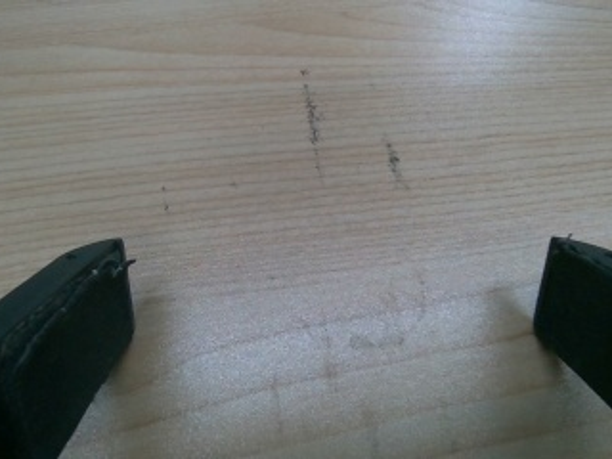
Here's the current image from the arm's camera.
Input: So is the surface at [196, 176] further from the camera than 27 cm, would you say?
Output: No.
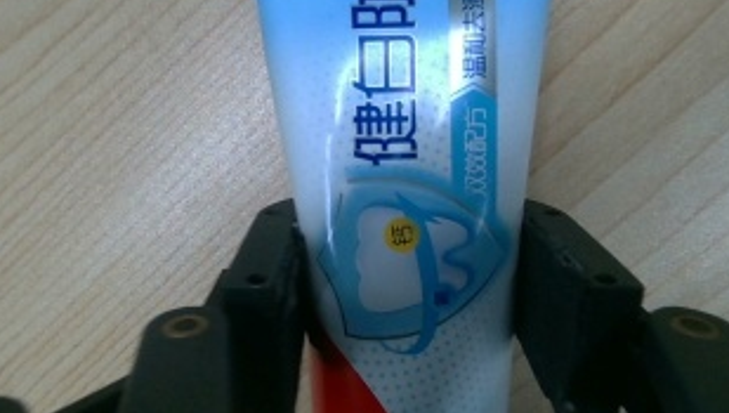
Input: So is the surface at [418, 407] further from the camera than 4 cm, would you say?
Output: Yes.
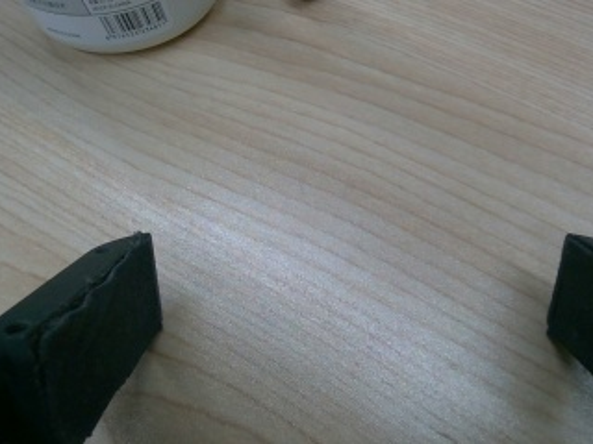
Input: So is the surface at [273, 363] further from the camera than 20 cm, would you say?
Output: No.
